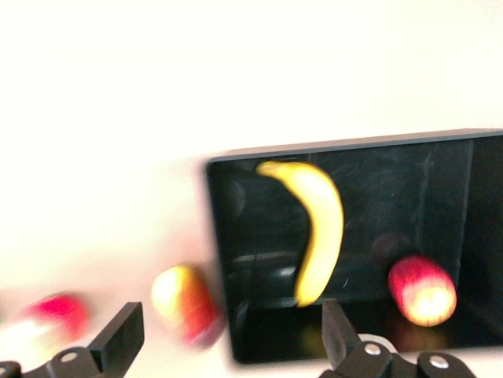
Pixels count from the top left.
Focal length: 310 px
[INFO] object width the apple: 6.9cm
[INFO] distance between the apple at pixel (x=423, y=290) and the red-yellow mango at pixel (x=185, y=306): 28.2cm
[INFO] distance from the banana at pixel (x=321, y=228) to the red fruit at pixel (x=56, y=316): 35.0cm
